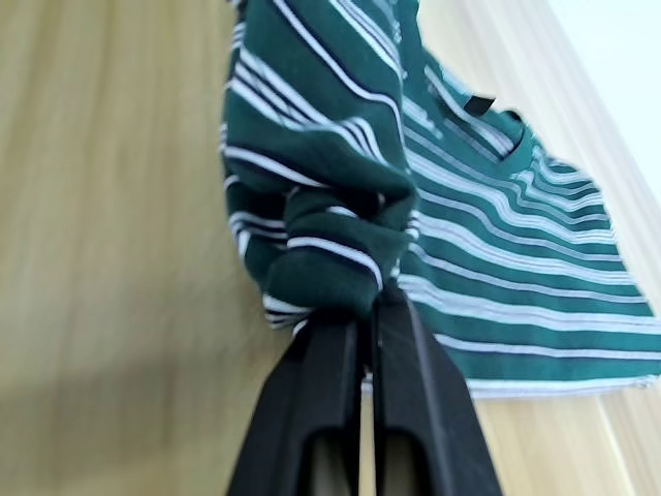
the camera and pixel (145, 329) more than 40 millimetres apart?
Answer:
yes
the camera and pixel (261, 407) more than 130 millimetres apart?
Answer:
no
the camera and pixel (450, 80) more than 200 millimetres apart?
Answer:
yes
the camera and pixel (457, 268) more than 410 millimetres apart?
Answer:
no
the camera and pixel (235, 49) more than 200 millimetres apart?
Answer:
no
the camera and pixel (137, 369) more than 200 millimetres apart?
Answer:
no
